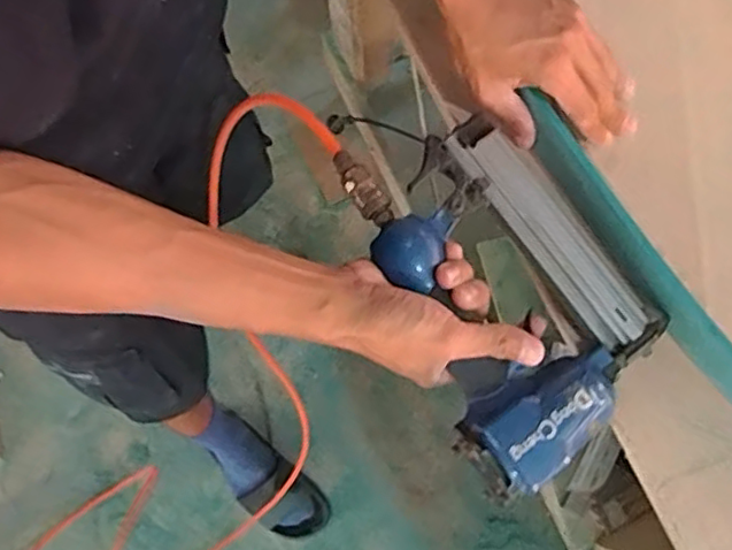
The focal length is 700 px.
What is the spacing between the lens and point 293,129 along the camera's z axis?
141.8cm

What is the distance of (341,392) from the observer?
1.271 meters

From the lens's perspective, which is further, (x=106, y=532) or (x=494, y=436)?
(x=106, y=532)

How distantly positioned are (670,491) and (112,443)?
40.75 inches

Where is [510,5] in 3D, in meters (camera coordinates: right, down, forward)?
(0.095, -0.177, 0.461)

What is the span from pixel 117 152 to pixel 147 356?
250 mm

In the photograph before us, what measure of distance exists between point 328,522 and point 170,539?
0.907 ft

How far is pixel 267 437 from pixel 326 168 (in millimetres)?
535

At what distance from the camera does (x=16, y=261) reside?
1.237 ft

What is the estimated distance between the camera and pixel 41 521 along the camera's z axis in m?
1.237

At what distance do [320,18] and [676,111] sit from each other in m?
1.066

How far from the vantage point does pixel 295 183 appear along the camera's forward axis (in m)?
1.405

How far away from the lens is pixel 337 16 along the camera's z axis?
115.5 centimetres

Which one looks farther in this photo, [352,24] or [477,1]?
[352,24]

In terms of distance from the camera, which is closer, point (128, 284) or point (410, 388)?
point (128, 284)

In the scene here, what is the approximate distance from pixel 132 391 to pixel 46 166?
400 millimetres

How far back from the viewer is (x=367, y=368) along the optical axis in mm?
1280

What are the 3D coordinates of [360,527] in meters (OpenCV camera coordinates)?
(-0.010, 0.436, 1.218)

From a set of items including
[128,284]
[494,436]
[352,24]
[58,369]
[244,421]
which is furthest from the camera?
[244,421]

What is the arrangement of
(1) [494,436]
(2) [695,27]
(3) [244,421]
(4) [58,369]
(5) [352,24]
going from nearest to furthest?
(1) [494,436] → (2) [695,27] → (4) [58,369] → (5) [352,24] → (3) [244,421]

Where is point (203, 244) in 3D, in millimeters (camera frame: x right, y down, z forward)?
(-96, -18, 420)

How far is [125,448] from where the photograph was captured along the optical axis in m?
1.259

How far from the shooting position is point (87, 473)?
49.38 inches
